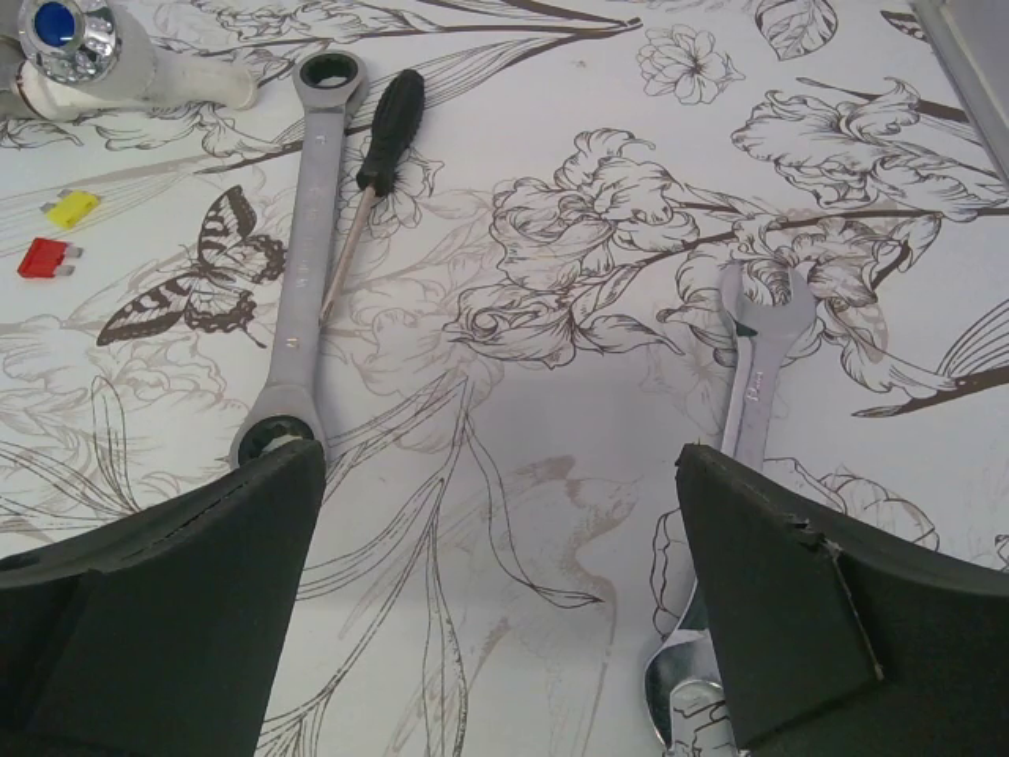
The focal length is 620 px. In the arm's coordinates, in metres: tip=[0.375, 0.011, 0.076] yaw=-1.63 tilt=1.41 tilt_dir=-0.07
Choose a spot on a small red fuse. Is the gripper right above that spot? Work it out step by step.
Small red fuse: pixel (48, 253)
Where the gripper would land: (487, 538)
Gap right in the picture ≈ -0.187 m
Gap up in the picture ≈ 0.118 m
Picture right, in the arm's axes = (cos(yaw), sin(yaw)) = (cos(-1.63), sin(-1.63)) = (-0.059, -0.998)
Picture up, in the arm's axes = (-sin(yaw), cos(yaw)) = (0.998, -0.059)
Move = gap right × picture right + gap up × picture up = -0.187 × (-0.059, -0.998) + 0.118 × (0.998, -0.059) = (0.129, 0.180) m
Goal = tip + move = (0.375, 0.011) + (0.129, 0.180) = (0.504, 0.191) m
Distance to move = √(0.129² + 0.180²) = 0.221 m
Lined up (within 0.02 m)? 0.221 ≥ 0.02, so no
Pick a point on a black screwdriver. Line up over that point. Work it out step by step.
Black screwdriver: pixel (401, 106)
Where the gripper would land: (487, 538)
Gap right in the picture ≈ -0.043 m
Gap up in the picture ≈ 0.196 m
Picture right, in the arm's axes = (cos(yaw), sin(yaw)) = (cos(-1.63), sin(-1.63)) = (-0.059, -0.998)
Picture up, in the arm's axes = (-sin(yaw), cos(yaw)) = (0.998, -0.059)
Move = gap right × picture right + gap up × picture up = -0.043 × (-0.059, -0.998) + 0.196 × (0.998, -0.059) = (0.198, 0.031) m
Goal = tip + move = (0.375, 0.011) + (0.198, 0.031) = (0.573, 0.042) m
Distance to move = √(0.198² + 0.031²) = 0.200 m
Lined up already (within 0.02 m)? 0.200 ≥ 0.02, so no
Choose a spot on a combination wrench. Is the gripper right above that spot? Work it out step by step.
Combination wrench: pixel (685, 701)
Where the gripper would land: (487, 538)
Gap right in the picture ≈ 0.060 m
Gap up in the picture ≈ -0.049 m
Picture right, in the arm's axes = (cos(yaw), sin(yaw)) = (cos(-1.63), sin(-1.63)) = (-0.059, -0.998)
Picture up, in the arm's axes = (-sin(yaw), cos(yaw)) = (0.998, -0.059)
Move = gap right × picture right + gap up × picture up = 0.060 × (-0.059, -0.998) + (-0.049) × (0.998, -0.059) = (-0.052, -0.057) m
Goal = tip + move = (0.375, 0.011) + (-0.052, -0.057) = (0.323, -0.046) m
Distance to move = √((-0.052)² + (-0.057)²) = 0.077 m
Lined up (within 0.02 m)? 0.077 ≥ 0.02, so no
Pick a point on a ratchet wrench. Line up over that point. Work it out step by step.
Ratchet wrench: pixel (331, 79)
Where the gripper would land: (487, 538)
Gap right in the picture ≈ -0.083 m
Gap up in the picture ≈ 0.233 m
Picture right, in the arm's axes = (cos(yaw), sin(yaw)) = (cos(-1.63), sin(-1.63)) = (-0.059, -0.998)
Picture up, in the arm's axes = (-sin(yaw), cos(yaw)) = (0.998, -0.059)
Move = gap right × picture right + gap up × picture up = -0.083 × (-0.059, -0.998) + 0.233 × (0.998, -0.059) = (0.237, 0.069) m
Goal = tip + move = (0.375, 0.011) + (0.237, 0.069) = (0.612, 0.080) m
Distance to move = √(0.237² + 0.069²) = 0.247 m
Lined up already (within 0.02 m)? 0.247 ≥ 0.02, so no
